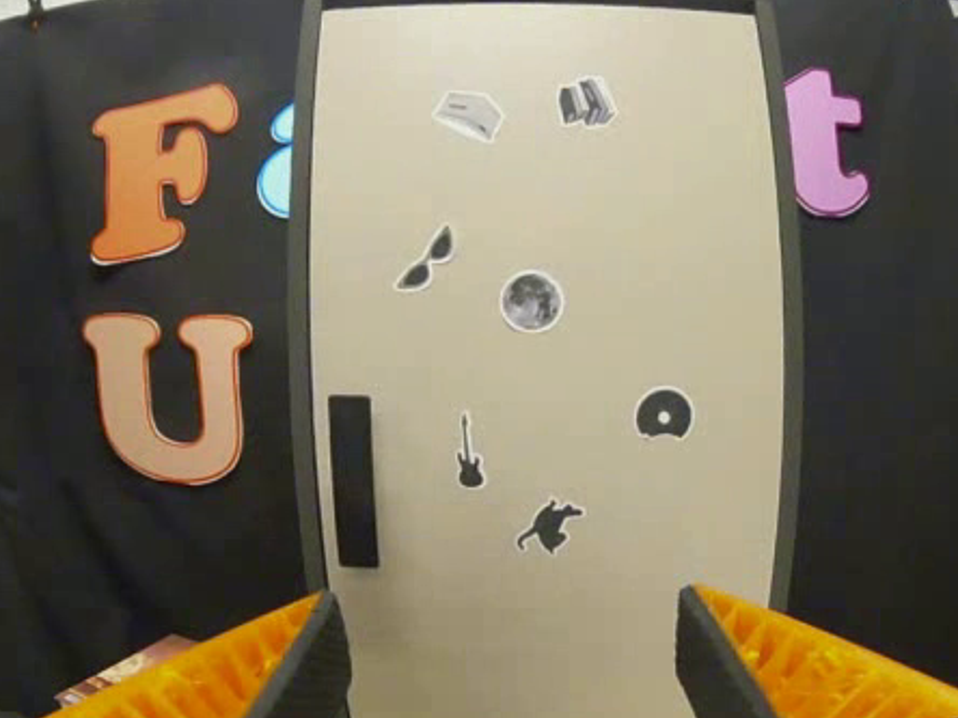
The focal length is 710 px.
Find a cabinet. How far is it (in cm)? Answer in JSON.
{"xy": [544, 410], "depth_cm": 49.7}
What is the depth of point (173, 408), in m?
0.985
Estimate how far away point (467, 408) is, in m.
0.496
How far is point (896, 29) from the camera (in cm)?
108.0
